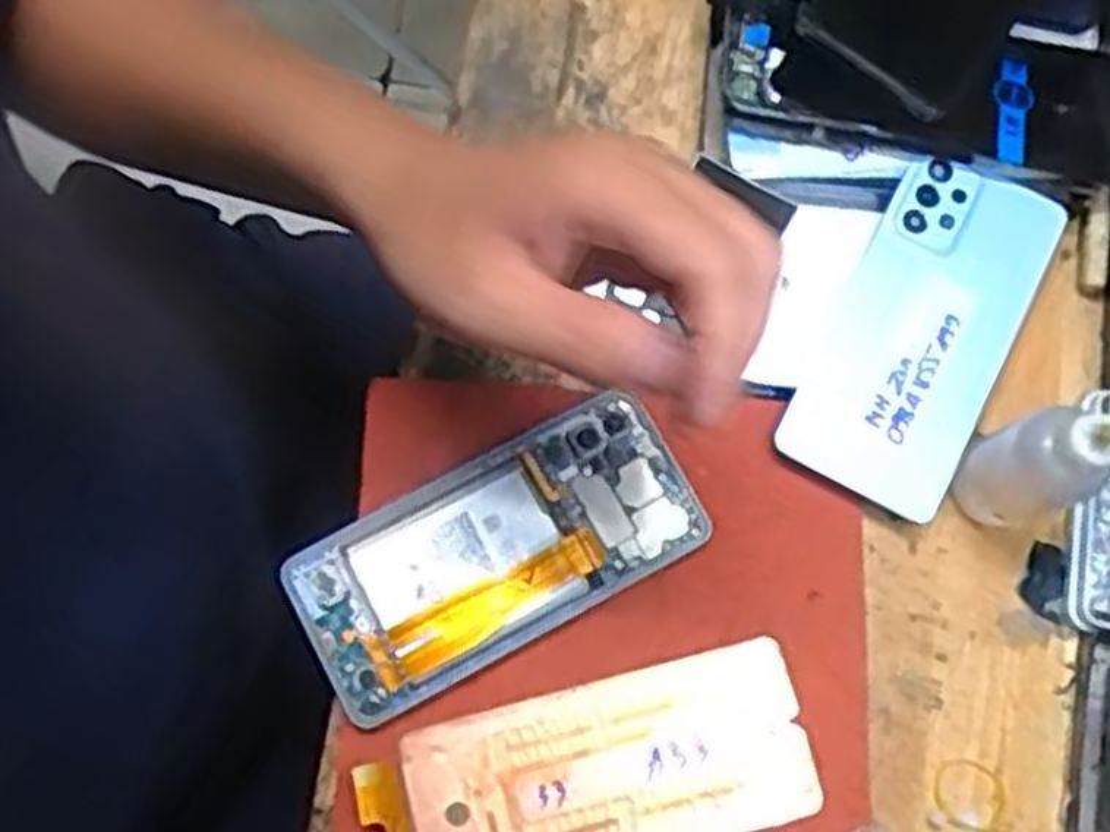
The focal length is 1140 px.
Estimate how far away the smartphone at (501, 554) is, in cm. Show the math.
Edges: (313, 652), (673, 456)
Physical span parallel to the image plane ≈ 16.2 cm
Apparent span = √((673 − 313)² + (652 − 456)²) = 410 px
Depth = focal length × physical span ÷ apparent span = 1140 × 16.2 ÷ 410 = 45.0 cm
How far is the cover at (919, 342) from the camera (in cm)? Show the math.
Edges: (988, 177), (846, 488)
Physical span parallel to the image plane ≈ 14.4 cm
Apparent span = √((988 − 846)² + (488 − 177)²) = 342 px
Depth = focal length × physical span ÷ apparent span = 1140 × 14.4 ÷ 342 = 48.0 cm
